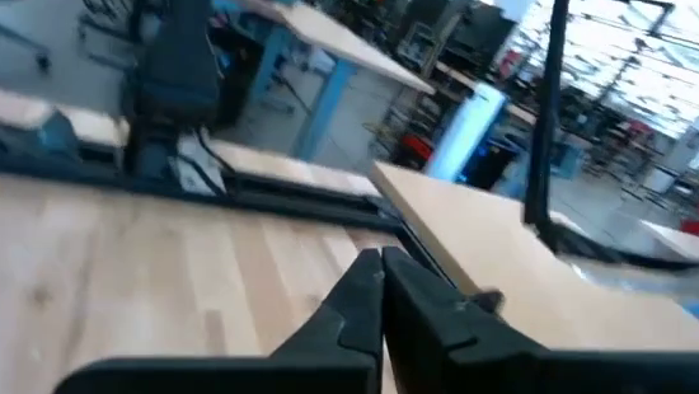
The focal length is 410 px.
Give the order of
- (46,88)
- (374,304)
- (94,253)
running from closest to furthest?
(374,304)
(94,253)
(46,88)

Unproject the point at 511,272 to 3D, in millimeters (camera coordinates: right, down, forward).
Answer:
(280, 131, 719)

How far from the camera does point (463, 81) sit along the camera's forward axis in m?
3.360

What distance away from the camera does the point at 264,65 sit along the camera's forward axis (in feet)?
8.488

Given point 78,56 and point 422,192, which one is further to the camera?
point 78,56

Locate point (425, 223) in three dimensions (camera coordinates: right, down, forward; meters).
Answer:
(0.134, 0.046, 0.740)

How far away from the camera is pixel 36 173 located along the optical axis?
15.34 inches

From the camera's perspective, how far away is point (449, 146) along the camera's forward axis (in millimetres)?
1968

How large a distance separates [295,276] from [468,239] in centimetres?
42.2

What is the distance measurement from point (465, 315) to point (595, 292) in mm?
896

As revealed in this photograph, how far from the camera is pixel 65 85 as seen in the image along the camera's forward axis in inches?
83.90

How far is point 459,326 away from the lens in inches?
2.54

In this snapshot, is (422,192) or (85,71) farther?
(85,71)

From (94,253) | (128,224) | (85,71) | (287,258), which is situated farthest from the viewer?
(85,71)

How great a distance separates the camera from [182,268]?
38.1 centimetres

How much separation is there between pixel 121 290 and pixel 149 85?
0.191 metres

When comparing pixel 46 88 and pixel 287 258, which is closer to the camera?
pixel 287 258

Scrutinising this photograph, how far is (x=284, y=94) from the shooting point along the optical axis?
10.642 feet

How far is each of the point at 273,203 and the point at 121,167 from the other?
18.0cm

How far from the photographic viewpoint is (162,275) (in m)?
0.363

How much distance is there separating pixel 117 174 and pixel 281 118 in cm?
281.9

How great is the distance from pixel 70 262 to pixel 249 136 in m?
2.368

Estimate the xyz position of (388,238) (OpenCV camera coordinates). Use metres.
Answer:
(0.057, 0.062, 0.622)
